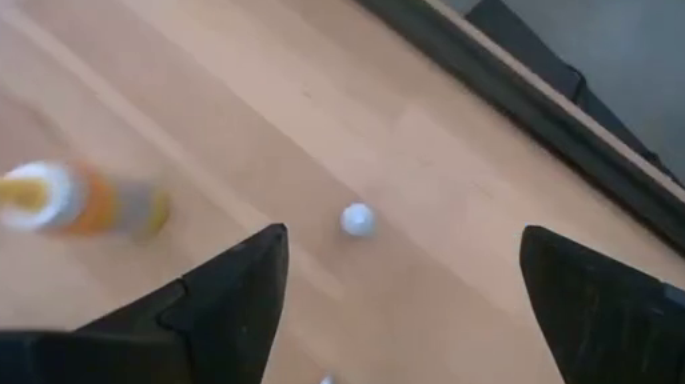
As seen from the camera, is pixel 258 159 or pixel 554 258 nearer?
pixel 554 258

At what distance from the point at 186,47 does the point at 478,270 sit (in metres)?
0.23

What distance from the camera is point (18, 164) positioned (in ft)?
0.90

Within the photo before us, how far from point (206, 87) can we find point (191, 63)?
0.02 metres

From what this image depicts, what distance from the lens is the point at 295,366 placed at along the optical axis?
0.26 metres

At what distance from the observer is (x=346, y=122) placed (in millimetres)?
271

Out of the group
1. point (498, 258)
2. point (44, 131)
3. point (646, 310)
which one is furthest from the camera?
point (44, 131)

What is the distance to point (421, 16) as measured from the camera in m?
0.27

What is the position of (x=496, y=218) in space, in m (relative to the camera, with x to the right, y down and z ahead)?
(0.093, 0.016, 0.258)

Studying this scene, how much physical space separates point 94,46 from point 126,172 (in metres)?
0.09

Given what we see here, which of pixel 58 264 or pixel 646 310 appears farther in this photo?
pixel 58 264

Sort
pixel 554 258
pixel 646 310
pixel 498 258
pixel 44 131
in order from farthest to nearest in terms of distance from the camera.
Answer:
pixel 44 131
pixel 498 258
pixel 554 258
pixel 646 310

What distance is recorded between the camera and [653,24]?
1.01 meters

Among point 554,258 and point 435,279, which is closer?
point 554,258

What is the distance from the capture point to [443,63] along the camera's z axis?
0.27 meters

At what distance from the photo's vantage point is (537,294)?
0.10m

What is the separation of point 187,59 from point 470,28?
0.18m

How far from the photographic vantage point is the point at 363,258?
0.26m

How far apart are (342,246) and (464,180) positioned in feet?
0.28

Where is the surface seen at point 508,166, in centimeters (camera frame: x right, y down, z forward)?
(10.2, -1.6, 26.2)

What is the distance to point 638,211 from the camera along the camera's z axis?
0.824 ft

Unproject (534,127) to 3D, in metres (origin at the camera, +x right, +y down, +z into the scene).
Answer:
(0.118, -0.040, 0.260)

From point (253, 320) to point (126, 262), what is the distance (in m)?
0.21
